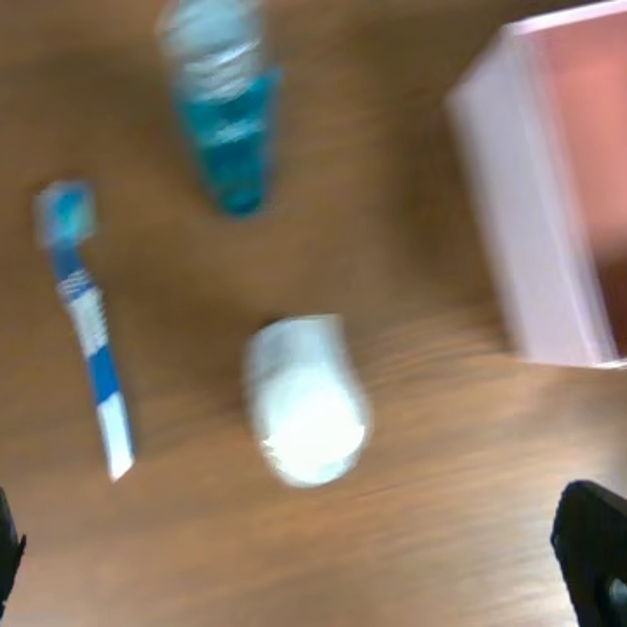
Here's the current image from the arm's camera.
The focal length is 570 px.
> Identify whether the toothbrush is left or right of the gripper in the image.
Left for the toothbrush.
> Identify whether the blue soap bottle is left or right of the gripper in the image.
Left for the blue soap bottle.
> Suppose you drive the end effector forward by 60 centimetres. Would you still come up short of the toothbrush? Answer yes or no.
No
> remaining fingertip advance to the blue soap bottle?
That'd be 16.2 centimetres.
